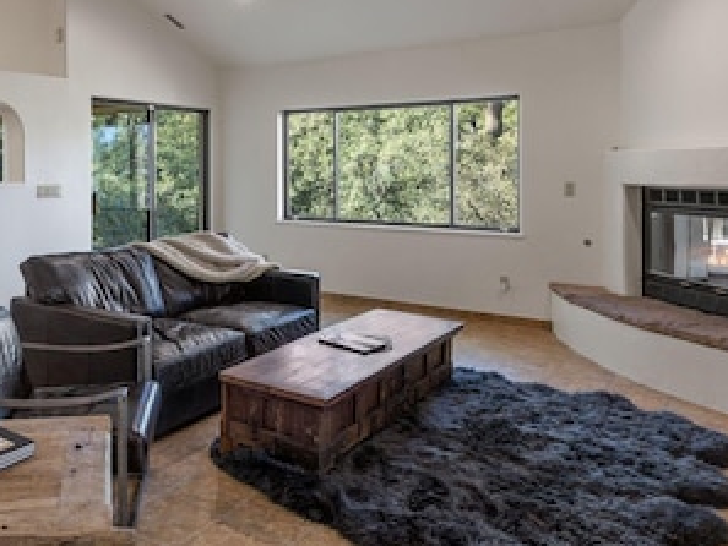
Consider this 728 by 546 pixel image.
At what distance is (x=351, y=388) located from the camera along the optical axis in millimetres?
3063

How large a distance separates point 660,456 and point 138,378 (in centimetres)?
240

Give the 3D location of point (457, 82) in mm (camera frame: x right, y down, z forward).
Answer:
(803, -1759, 6152)

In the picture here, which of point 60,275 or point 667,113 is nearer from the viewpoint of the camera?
point 60,275

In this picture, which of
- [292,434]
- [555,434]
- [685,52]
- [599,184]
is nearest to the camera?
[292,434]

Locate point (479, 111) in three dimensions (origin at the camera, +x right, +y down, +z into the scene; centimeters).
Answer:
(99, -150, 624)

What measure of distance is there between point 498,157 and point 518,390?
260cm

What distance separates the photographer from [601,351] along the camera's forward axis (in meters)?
5.11

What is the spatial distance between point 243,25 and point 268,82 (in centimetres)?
96

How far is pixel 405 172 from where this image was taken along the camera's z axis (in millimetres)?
6652

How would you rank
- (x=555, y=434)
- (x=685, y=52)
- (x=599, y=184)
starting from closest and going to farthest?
(x=555, y=434)
(x=685, y=52)
(x=599, y=184)

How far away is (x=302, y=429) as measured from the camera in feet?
9.83

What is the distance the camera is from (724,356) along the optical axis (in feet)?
14.0

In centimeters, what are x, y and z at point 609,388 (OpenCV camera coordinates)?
(142, 66, 465)

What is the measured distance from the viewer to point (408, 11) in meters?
5.56

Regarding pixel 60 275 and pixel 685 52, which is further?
pixel 685 52

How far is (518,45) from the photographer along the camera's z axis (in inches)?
233

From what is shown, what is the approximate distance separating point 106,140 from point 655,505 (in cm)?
502

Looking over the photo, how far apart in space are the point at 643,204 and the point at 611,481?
9.06 ft

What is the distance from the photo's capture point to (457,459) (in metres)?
3.31

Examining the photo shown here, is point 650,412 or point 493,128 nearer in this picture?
point 650,412

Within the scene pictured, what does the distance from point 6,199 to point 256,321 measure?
249 cm

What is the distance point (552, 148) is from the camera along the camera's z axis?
595cm
